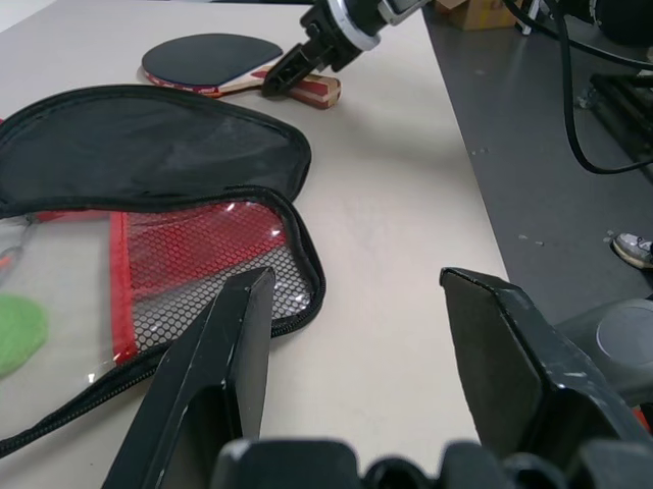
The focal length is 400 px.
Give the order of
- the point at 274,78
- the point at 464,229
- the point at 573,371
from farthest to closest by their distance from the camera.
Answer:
the point at 274,78 → the point at 464,229 → the point at 573,371

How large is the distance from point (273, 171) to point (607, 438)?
0.28 metres

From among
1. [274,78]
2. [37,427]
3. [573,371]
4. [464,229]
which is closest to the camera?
[573,371]

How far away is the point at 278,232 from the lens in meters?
0.26

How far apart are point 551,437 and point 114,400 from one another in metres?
0.20

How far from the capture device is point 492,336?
0.08 metres

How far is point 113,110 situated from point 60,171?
0.312 ft

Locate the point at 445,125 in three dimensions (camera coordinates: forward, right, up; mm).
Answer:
(376, 111, 114)

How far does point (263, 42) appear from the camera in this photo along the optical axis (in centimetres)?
50.9

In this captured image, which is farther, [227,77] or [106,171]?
[227,77]

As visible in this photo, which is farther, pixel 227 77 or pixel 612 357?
pixel 227 77

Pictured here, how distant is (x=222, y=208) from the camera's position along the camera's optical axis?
0.894ft

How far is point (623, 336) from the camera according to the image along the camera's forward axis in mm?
337

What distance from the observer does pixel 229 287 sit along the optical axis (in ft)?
0.27

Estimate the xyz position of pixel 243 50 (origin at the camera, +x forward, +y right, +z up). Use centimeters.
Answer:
(48.6, -10.1, 24.0)

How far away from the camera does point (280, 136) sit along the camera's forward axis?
13.59 inches

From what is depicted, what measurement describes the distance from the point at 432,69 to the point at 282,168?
25.4 cm

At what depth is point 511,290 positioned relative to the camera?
8.0cm

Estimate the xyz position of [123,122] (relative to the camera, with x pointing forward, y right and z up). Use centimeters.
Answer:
(35.8, -18.2, 11.2)

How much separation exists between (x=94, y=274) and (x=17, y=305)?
4.2 centimetres

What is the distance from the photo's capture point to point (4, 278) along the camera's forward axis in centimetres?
24.9

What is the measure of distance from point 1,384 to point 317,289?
0.554 ft

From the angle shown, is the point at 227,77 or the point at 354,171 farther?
the point at 227,77
